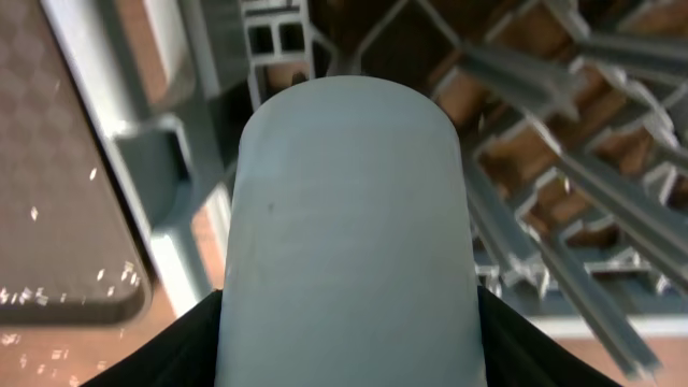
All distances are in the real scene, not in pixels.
the spot at x=513, y=88 ↔ the spot at x=667, y=328 distance:
211 mm.
the spot at x=255, y=216 ↔ the spot at x=288, y=277 distance:
18 mm.
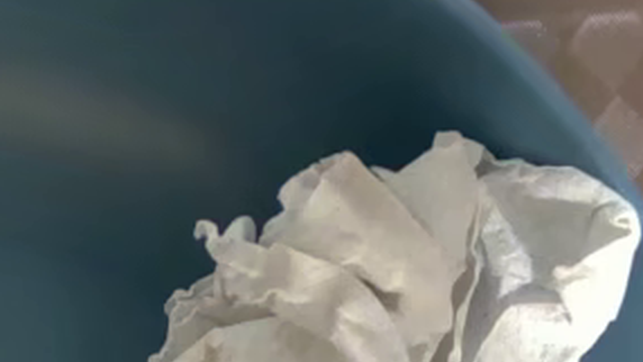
the spot at x=93, y=351 ↔ the spot at x=306, y=189 distance:
47 mm.
the spot at x=462, y=243 ↔ the spot at x=212, y=187 distance:
42 mm.
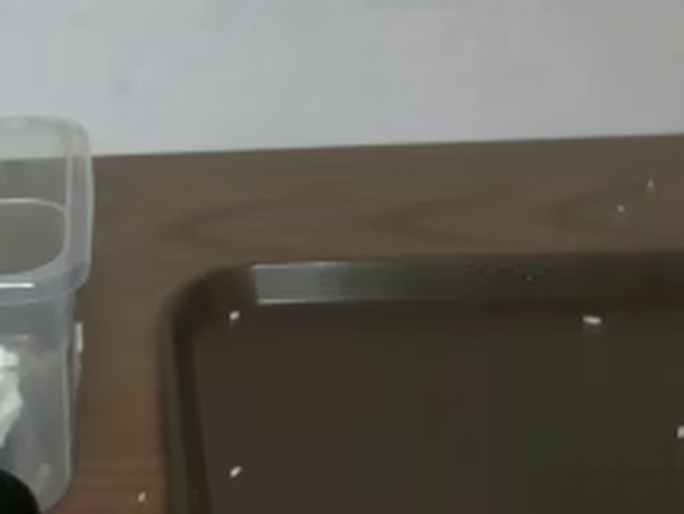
the spot at x=493, y=111 ↔ the spot at x=493, y=272 distance:
191 mm.
the spot at x=159, y=228 ↔ the spot at x=225, y=304 distance:
88 mm.
